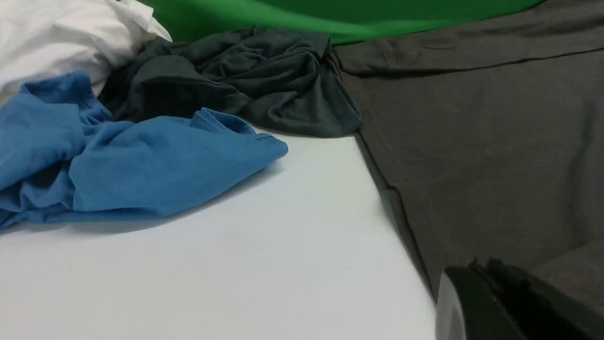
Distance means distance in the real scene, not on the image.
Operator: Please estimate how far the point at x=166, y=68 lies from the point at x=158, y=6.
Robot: around 146 millimetres
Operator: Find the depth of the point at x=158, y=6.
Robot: around 577 millimetres
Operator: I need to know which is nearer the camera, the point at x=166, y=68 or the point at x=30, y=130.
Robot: the point at x=30, y=130
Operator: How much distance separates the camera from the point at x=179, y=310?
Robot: around 314 millimetres
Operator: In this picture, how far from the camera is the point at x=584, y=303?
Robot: around 277 millimetres
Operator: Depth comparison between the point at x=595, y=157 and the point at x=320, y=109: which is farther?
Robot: the point at x=320, y=109
